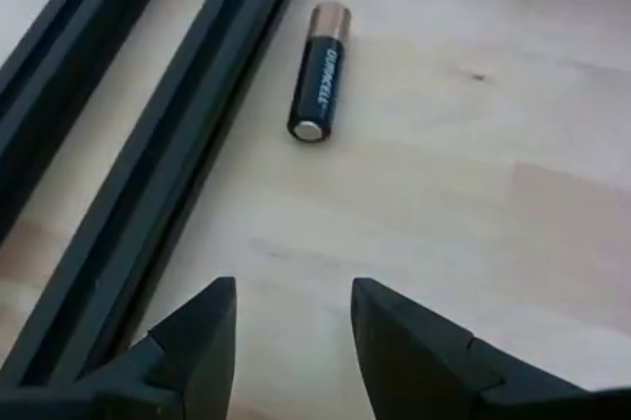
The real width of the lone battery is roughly 1.3 centimeters.
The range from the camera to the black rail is 13.5 centimeters.
